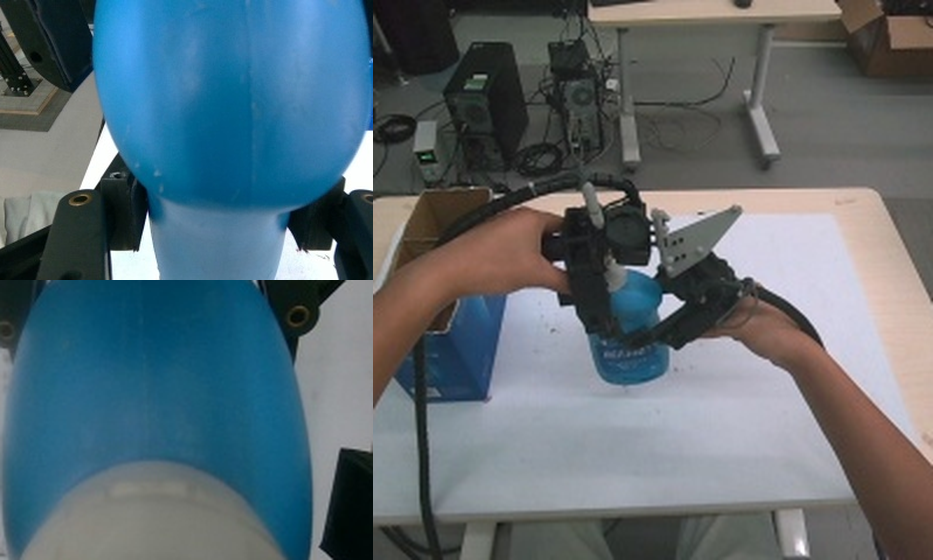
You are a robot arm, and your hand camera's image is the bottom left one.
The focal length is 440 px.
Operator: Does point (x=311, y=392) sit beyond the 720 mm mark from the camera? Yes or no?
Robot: no
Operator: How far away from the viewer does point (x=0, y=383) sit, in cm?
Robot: about 29.4 cm
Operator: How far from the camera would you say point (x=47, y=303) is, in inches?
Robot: about 2.9 in
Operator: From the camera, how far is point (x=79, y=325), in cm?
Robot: about 6.1 cm
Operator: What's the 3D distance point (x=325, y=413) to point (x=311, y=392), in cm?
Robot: about 1.8 cm
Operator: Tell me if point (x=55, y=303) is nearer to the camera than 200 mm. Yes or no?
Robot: yes
